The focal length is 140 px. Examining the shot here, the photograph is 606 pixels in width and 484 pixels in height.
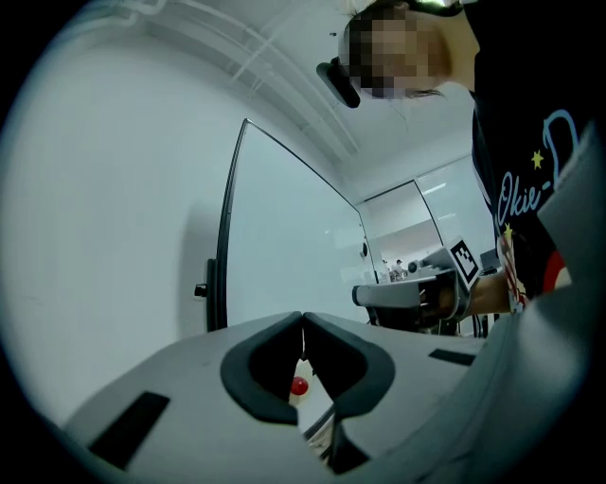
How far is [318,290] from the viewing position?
1.376 feet

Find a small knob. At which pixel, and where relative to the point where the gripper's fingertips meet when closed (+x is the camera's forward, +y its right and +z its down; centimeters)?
(201, 290), offset (6.9, -15.8, 2.1)

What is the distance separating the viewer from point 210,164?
22.00 inches

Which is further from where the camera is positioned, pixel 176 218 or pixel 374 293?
pixel 176 218

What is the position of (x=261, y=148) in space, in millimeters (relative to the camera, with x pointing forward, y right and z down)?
(395, -130, -289)

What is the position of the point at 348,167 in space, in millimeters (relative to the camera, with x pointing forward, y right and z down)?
(2204, 773, -1234)

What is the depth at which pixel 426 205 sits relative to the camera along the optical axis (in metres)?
1.467

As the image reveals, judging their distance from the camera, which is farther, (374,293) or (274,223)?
(274,223)

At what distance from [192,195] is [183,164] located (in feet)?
0.503

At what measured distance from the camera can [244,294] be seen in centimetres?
24.1

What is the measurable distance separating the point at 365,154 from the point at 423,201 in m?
1.190

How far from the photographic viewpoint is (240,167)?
311 millimetres

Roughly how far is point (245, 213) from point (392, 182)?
2.197 metres

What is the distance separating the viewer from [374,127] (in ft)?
5.892

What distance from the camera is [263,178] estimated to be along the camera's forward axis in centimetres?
36.9

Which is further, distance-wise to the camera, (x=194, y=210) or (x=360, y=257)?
(x=360, y=257)

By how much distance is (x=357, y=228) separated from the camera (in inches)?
37.10

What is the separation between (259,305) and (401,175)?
233.0 centimetres
